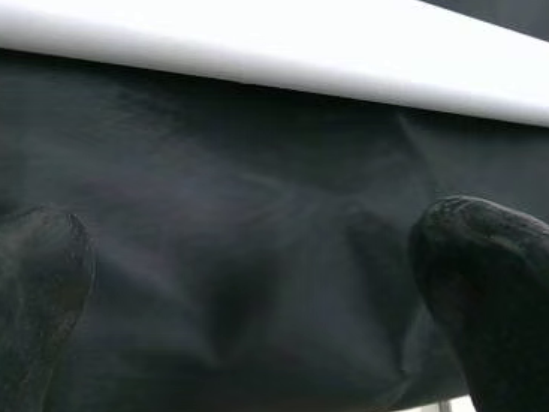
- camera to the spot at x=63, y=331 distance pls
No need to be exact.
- 87 millimeters
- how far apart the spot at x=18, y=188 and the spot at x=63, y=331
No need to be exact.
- 39 millimeters
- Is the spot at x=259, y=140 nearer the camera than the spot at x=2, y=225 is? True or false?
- false
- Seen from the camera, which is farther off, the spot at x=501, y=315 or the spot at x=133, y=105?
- the spot at x=133, y=105
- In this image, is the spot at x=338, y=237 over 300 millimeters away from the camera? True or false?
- false
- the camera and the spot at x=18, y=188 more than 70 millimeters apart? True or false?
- true
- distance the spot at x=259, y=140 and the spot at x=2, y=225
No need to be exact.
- 78 millimeters
